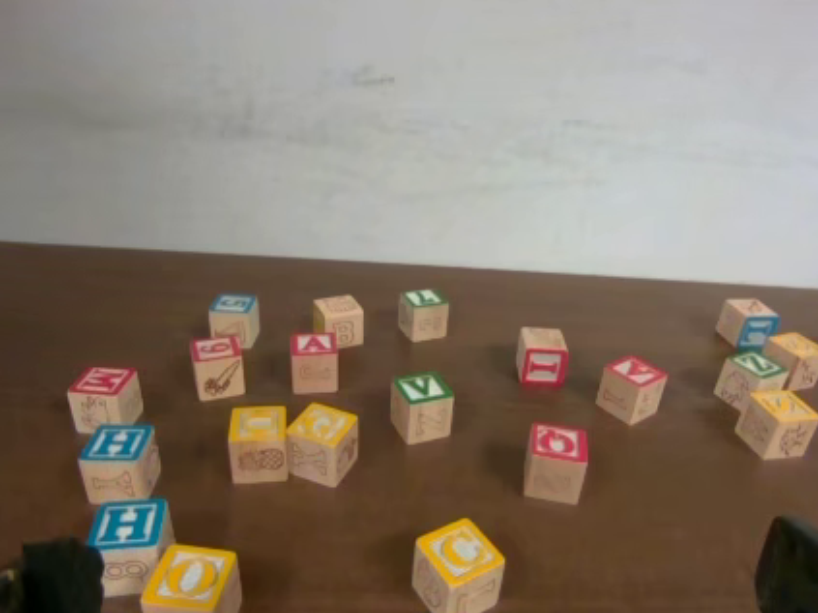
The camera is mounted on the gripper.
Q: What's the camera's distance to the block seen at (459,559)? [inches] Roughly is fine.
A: About 11 in
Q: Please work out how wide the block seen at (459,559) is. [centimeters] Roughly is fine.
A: About 4 cm
